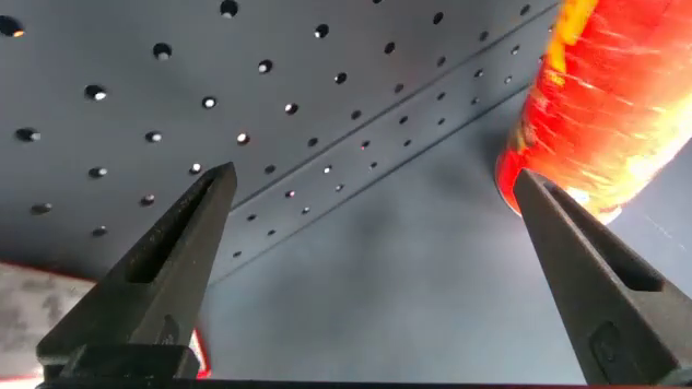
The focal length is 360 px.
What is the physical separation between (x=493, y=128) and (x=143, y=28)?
0.197 meters

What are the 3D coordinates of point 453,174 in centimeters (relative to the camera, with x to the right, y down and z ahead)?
(6.6, -1.3, 22.4)

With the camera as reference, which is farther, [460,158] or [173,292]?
[460,158]

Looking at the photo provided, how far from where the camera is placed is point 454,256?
202mm

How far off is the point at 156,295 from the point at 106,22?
0.253 ft

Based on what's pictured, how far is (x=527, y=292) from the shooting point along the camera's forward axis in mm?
186

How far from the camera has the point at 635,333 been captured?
0.230ft

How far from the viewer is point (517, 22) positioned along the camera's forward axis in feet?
0.605

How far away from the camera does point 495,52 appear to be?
19.2cm

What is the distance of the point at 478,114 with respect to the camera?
0.230 metres

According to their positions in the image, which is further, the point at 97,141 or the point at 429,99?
the point at 429,99

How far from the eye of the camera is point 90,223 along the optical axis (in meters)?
0.145

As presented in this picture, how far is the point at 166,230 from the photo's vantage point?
0.092m

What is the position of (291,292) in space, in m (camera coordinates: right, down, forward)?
(-0.032, 0.057, 0.212)

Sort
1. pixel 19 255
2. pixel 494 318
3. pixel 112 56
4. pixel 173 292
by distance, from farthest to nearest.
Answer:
pixel 494 318 > pixel 19 255 > pixel 112 56 > pixel 173 292

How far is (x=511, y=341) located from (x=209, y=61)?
182 mm

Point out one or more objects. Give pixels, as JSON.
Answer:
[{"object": "back can", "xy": [620, 96]}]
